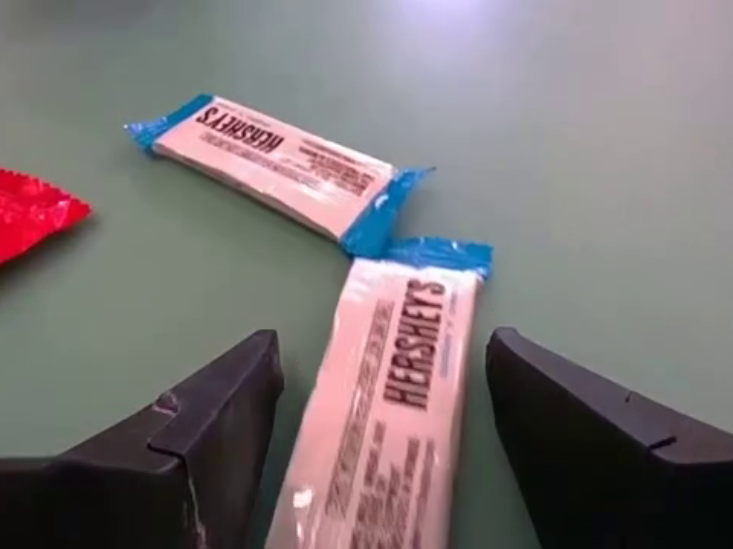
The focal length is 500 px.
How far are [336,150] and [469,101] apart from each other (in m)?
0.057

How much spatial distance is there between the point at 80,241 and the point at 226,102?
63 mm

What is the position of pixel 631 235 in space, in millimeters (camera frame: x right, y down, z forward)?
(71, -11, 136)

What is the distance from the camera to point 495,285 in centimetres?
12.6

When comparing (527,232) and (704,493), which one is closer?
(704,493)

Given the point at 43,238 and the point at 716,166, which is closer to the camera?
the point at 43,238

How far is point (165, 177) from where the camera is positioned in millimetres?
150

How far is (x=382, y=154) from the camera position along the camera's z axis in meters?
0.157

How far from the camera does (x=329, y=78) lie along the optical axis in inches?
7.18

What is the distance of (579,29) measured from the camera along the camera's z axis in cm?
20.2

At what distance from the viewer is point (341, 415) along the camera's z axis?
0.098 meters

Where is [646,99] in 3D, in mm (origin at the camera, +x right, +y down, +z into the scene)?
(96, -60, 173)

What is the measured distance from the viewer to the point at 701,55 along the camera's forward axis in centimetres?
18.9

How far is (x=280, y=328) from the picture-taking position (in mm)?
118

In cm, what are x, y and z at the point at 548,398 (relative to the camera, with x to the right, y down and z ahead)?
(3.0, 2.0, 8.2)

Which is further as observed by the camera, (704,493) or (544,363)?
(544,363)

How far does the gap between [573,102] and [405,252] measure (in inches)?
3.65

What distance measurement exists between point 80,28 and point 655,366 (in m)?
0.248

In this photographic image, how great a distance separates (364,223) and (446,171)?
0.037 m

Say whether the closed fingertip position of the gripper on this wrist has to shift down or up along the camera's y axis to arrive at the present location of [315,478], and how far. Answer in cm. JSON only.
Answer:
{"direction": "down", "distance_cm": 1.9}

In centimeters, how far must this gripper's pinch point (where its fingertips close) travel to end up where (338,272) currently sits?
3.0

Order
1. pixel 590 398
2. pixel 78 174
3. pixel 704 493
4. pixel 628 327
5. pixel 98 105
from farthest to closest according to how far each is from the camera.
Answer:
pixel 98 105 > pixel 78 174 > pixel 628 327 > pixel 590 398 > pixel 704 493

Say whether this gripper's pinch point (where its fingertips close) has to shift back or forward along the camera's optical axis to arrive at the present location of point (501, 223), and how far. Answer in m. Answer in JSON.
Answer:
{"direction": "forward", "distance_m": 0.029}

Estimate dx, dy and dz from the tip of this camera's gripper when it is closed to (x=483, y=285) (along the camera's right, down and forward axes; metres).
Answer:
(0.023, -0.016, 0.016)

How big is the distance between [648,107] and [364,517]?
0.161 m

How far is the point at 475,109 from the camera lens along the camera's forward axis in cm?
17.1

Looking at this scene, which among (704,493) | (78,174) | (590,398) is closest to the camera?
(704,493)
